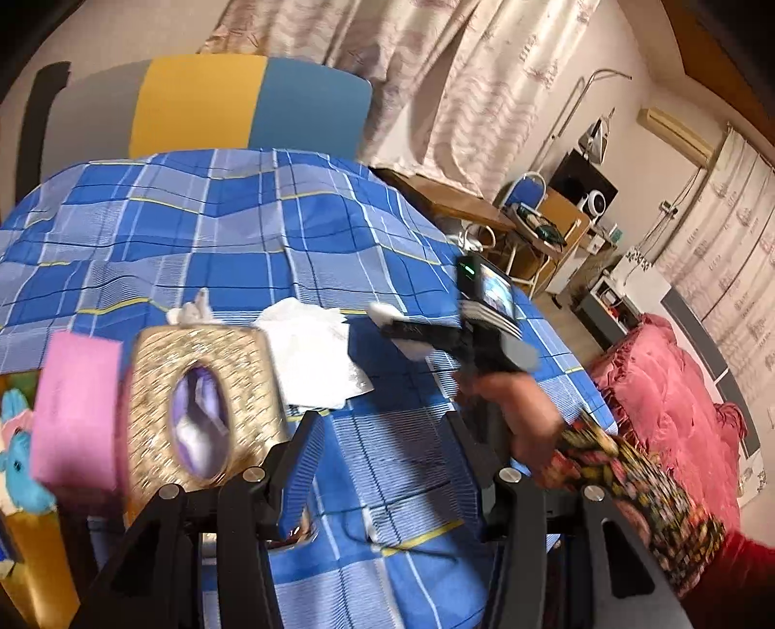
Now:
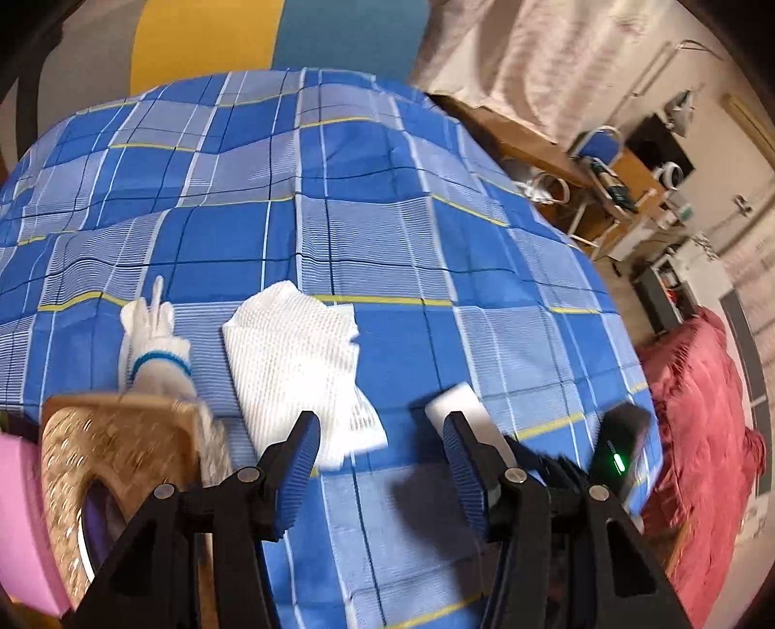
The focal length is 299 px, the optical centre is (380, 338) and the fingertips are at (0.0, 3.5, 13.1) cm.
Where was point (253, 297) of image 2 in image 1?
[270, 307]
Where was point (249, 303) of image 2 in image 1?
[268, 310]
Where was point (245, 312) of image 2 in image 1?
[267, 315]
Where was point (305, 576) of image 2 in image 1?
[329, 490]
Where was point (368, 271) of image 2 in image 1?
[343, 295]
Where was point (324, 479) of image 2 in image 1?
[333, 418]
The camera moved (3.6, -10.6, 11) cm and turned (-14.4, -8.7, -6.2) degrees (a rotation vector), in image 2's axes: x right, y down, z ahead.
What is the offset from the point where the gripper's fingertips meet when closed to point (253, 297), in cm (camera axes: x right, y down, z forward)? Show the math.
Match in image 1: (270, 307)
Lens distortion: small
With the camera's turn undone = (270, 307) rotated by (14.4, 8.7, 6.2) degrees = (322, 221)
Parallax in y = 221 - 297 = -76 px
Pixels from centre = 221 - 338 = -117 px
Depth = (focal length * move down - pixels from centre * move ahead) / parallax = (299 * (-10.6) - (-117) * 11) / (-76) = (-3169.4 - (-1287)) / (-76) = -1882.4 / (-76) = 24.8 cm
Right of the camera ≈ -11.3 cm
Down from the camera ≈ -3.6 cm
From the fingertips = (right, down, depth) - fingertips = (-11.3, -3.6, 24.8) - (0.0, 3.5, 13.1) = (-11.3, -7.1, 11.7) cm
Between the fingers? no
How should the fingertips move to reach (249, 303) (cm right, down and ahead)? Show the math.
Match in image 1: (268, 310)
Lens distortion: small
With the camera's turn undone = (268, 310) rotated by (14.4, 8.7, 6.2) degrees = (320, 224)
Parallax in y = 224 - 303 = -79 px
Pixels from centre = 224 - 338 = -114 px
Depth = (focal length * move down - pixels from centre * move ahead) / parallax = (299 * (-10.6) - (-114) * 11) / (-79) = (-3169.4 - (-1254)) / (-79) = -1915.4 / (-79) = 24.2 cm
Right of the camera ≈ -11.5 cm
Down from the camera ≈ -3.1 cm
From the fingertips = (right, down, depth) - fingertips = (-11.5, -3.1, 24.2) - (0.0, 3.5, 13.1) = (-11.5, -6.6, 11.1) cm
Between the fingers? no
